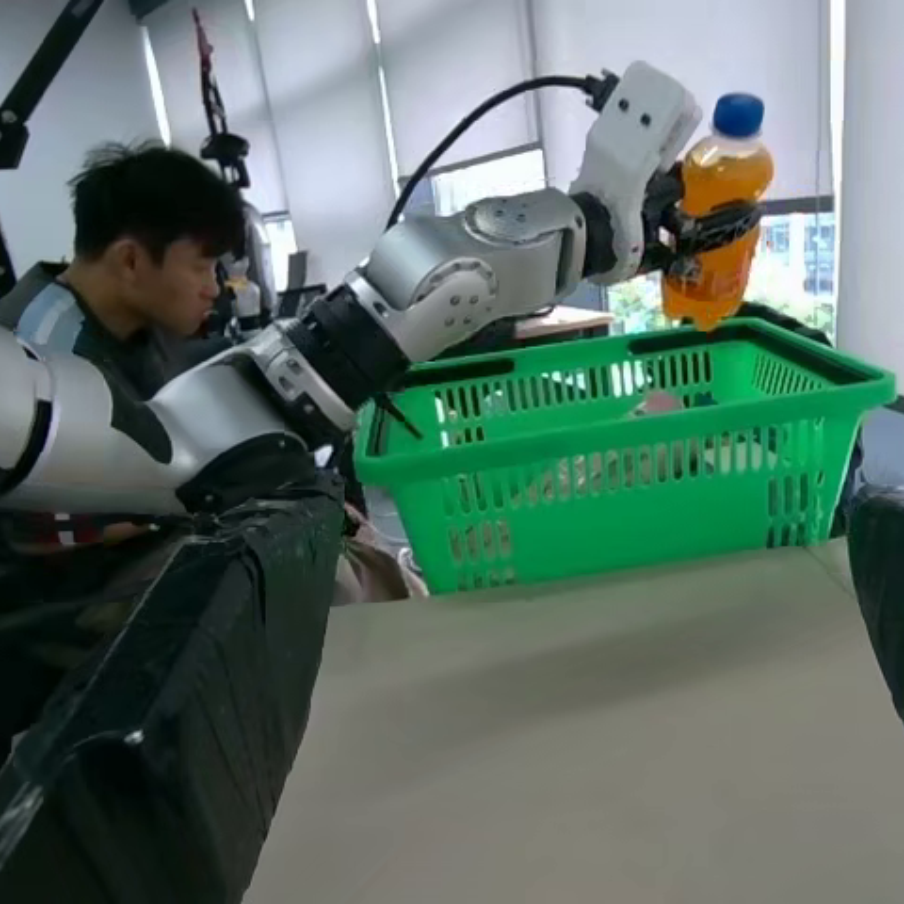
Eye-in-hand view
the orange drink bottle near (722, 279) camera depth: 51 cm
the green basket near (620, 468) physical width: 35 cm
real distance the green basket near (620, 468) to the seated person near (145, 255): 71 cm
the seated person near (145, 255) range from camera: 92 cm
